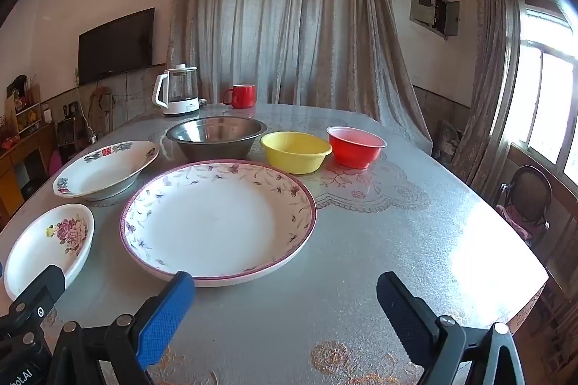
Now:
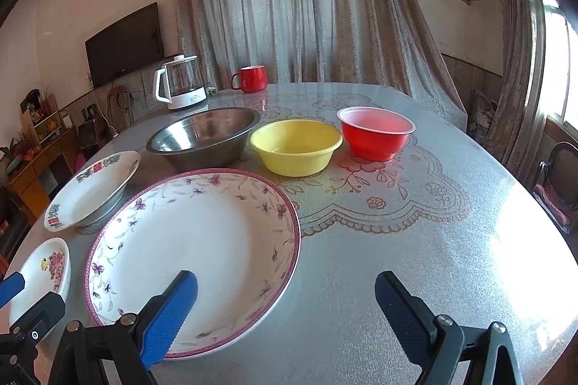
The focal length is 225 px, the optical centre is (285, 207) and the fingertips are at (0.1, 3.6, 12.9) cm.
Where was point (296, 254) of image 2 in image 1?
[315, 216]
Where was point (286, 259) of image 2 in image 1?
[305, 219]
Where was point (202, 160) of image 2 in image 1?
[215, 155]
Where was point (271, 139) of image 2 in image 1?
[274, 145]
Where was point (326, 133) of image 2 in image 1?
[318, 142]
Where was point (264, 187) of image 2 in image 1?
[278, 175]
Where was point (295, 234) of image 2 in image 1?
[311, 204]
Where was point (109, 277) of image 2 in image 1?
[141, 236]
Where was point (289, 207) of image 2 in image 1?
[302, 187]
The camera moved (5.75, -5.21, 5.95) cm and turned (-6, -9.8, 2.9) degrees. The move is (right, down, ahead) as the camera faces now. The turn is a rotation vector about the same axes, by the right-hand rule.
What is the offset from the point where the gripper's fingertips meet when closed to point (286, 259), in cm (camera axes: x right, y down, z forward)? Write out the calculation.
In image 1: (305, 219)
Lens distortion: small
With the camera's turn undone = (305, 219) rotated by (6, 9.8, -2.9) degrees = (345, 193)
Shift in y = 193 - 259 = -66 px
Pixels from centre = 193 - 207 = -14 px
Depth = (focal length × move down - pixels from centre × move ahead) / shift = (225 × (-5.21) - (-14) × 5.95) / (-66) = (-1172.25 - (-83.3)) / (-66) = -1088.95 / (-66) = 16.5 cm
Right of the camera = (x - centre x) × depth / focal length = (286 - 285) × 16.5 / 225 = 0.1 cm
Down from the camera = (y - centre y) × depth / focal length = (259 - 207) × 16.5 / 225 = 3.8 cm
From the fingertips = (right, down, depth) - fingertips = (0.1, 3.8, 16.5) - (0.1, 3.6, 12.9) = (0.0, 0.2, 3.6) cm
If I closed now, would that point be between the fingertips? no
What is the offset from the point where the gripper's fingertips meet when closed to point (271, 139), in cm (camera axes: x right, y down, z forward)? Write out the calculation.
In image 1: (274, 145)
Lens distortion: small
With the camera's turn undone = (274, 145) rotated by (6, 9.8, -2.9) degrees = (309, 118)
Shift in x = 309 - 271 = 38 px
Pixels from centre = 309 - 285 = 24 px
Depth = (focal length × move right - pixels from centre × move ahead) / shift = (225 × 5.75 - 24 × 5.95) / 38 = (1293.75 - 142.8) / 38 = 1150.95 / 38 = 30.3 cm
Right of the camera ≈ -2.0 cm
Down from the camera ≈ -9.4 cm
From the fingertips = (right, down, depth) - fingertips = (-2.0, -9.4, 30.3) - (0.1, 3.6, 12.9) = (-2.1, -13.0, 17.4) cm
If I closed now, would that point be between the fingertips? no
